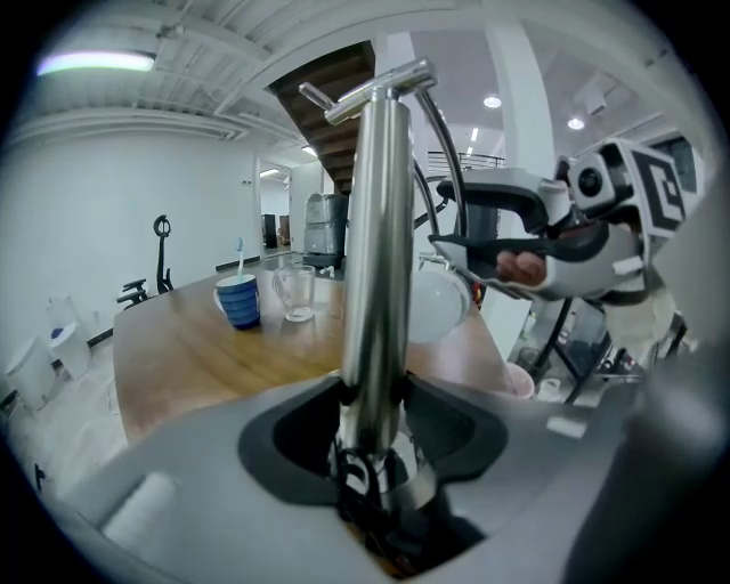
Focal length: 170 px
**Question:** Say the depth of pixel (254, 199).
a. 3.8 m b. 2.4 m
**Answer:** b

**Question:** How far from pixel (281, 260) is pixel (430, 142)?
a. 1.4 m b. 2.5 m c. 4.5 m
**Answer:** c

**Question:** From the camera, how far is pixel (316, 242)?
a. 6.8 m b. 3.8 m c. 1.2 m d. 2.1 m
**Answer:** d

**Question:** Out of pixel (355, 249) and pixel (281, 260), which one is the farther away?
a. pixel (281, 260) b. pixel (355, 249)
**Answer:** a

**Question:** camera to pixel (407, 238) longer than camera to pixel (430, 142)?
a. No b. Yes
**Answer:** a

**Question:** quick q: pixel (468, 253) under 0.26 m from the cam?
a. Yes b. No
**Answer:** a

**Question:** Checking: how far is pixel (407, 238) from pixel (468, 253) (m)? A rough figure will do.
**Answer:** 0.1 m

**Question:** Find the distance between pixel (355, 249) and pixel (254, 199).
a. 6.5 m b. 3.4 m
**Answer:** b

